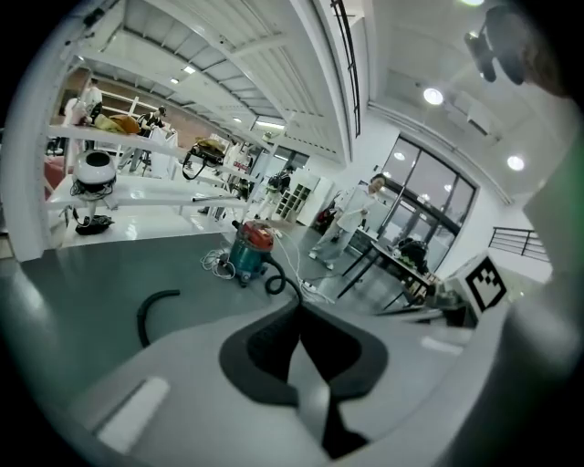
<question>In this image, is the surface at (283, 237) over 3 m away from the camera?</question>
<answer>no</answer>
<question>Quick one: depth of the vacuum cleaner @ (252, 252)? Roughly is fine.</question>
<answer>1.0 m</answer>
<question>I'd like to know which is nearer the camera: the surface at (329, 172) or the surface at (291, 161).</question>
<answer>the surface at (329, 172)</answer>
<question>If you measured straight from the vacuum cleaner @ (252, 252) to the surface at (413, 212) with a ruler, what would you get? Roughly is fine.</question>
<answer>5.1 m</answer>
<question>Length of the straight line joining the surface at (283, 237) and the surface at (265, 154)? Roughly is fine.</question>
<answer>5.1 m</answer>
<question>Not the pixel distance, the real one: how far is the surface at (329, 172) from the surface at (327, 206)? Roughly is fine.</question>
<answer>1.2 m</answer>
<question>Depth to the surface at (327, 206), please. Roughly is fine.</question>
<answer>4.4 m</answer>
